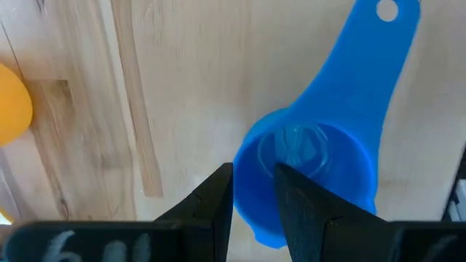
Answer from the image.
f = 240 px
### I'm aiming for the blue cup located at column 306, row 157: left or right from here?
Right

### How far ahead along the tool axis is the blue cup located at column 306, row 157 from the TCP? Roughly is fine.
3 cm

